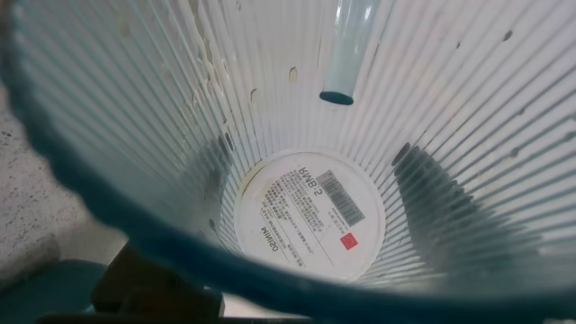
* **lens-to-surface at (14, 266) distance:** 11 inches.
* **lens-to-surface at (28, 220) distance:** 10 inches.
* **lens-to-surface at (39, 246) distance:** 11 inches.
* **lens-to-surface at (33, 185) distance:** 9 inches.
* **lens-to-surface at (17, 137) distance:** 8 inches.
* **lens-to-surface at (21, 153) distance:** 8 inches.
